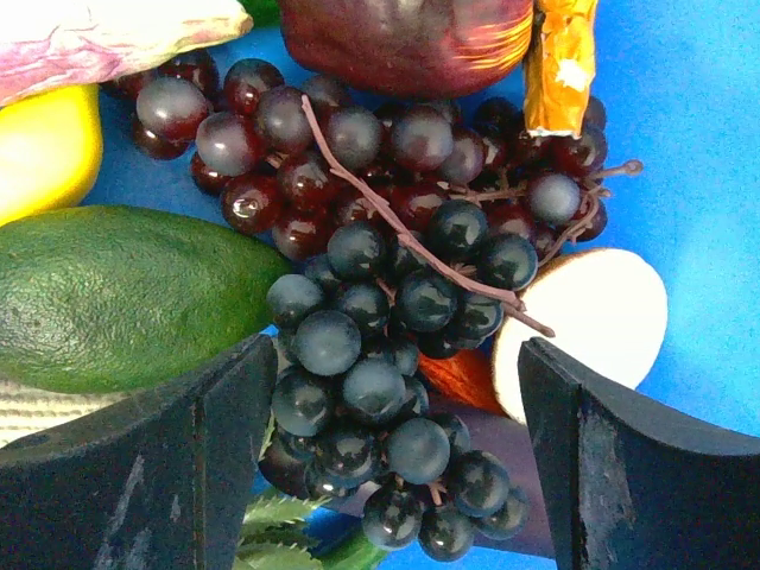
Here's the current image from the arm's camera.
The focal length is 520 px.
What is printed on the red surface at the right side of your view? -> That surface is blue, with no visible print.
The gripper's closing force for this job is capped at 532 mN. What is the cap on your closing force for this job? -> 532 mN
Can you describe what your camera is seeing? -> Your open black gripper is over a blue surface crowded with fake-looking produce, including bunches of dark red and black grapes, a large green avocado-like fruit, something yellow, and a pale rounded object, along with a shiny orange-gold wrapper.
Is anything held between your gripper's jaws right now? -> Nothing clearly gripped; dark grapes lie between the open jaws.
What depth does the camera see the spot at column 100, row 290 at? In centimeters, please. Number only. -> 14.3
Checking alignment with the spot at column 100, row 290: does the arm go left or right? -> left
